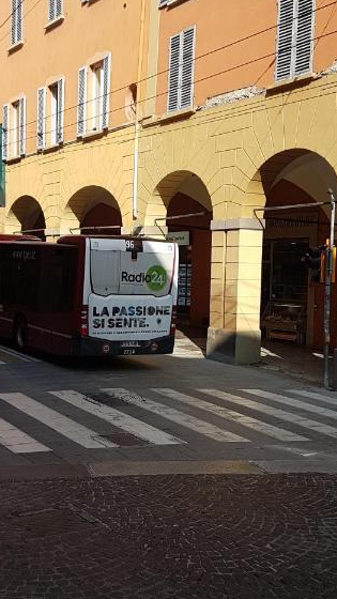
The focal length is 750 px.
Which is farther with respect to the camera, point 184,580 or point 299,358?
point 299,358

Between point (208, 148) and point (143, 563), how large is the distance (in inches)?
562

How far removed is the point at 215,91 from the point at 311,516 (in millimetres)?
13339

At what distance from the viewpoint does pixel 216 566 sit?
6.19m

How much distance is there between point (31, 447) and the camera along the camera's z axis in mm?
9999

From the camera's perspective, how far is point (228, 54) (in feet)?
59.8

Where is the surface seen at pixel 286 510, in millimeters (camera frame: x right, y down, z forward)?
(1207, 2171, 7742)

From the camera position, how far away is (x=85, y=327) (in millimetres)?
15866

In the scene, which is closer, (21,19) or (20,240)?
(20,240)

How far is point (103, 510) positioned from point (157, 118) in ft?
49.6

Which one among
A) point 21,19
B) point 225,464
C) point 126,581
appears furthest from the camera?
point 21,19

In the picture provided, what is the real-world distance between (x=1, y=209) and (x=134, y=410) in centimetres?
2034

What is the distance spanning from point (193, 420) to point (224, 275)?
7176 millimetres

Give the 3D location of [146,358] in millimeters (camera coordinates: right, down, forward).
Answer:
(-572, 1506, 18983)

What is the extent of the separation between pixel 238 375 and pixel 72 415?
18.7ft

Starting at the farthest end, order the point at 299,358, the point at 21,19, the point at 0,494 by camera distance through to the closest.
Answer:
the point at 21,19 > the point at 299,358 > the point at 0,494

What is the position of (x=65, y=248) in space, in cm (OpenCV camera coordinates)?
(-226, -112, 1637)

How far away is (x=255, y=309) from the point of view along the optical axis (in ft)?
60.5

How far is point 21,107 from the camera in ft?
94.6

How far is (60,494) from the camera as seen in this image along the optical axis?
26.2ft

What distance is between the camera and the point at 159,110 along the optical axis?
68.6 feet

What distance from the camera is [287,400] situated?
46.1 feet
